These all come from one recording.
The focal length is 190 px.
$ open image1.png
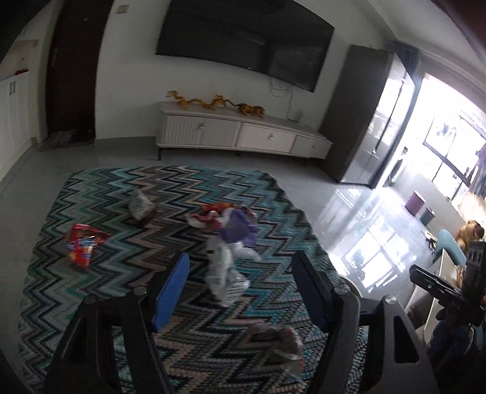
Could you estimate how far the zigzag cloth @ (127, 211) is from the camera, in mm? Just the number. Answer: 307
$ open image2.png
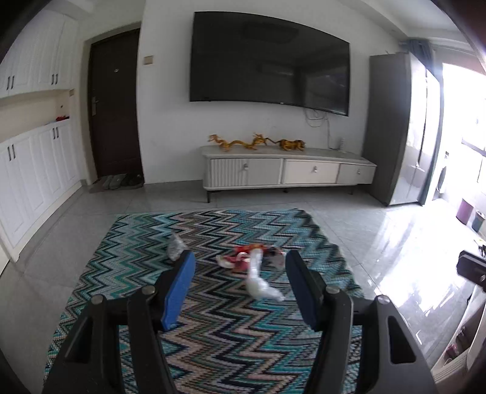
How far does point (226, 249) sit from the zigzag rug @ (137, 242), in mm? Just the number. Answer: 218
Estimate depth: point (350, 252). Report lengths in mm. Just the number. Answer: 1036
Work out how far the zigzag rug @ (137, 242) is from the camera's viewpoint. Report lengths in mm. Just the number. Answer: 390
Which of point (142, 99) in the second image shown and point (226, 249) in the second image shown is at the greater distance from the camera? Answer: point (142, 99) in the second image shown
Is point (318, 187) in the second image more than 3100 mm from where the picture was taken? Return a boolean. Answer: False
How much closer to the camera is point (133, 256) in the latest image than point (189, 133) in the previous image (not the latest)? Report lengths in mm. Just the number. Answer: 936
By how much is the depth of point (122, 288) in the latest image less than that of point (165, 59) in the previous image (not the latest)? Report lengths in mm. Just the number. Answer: 750
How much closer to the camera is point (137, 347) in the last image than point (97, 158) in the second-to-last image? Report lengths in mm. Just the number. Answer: 1076
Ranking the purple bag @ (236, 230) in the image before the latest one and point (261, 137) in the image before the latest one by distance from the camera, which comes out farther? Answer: point (261, 137) in the image before the latest one
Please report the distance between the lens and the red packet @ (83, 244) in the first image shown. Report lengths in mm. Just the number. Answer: 202
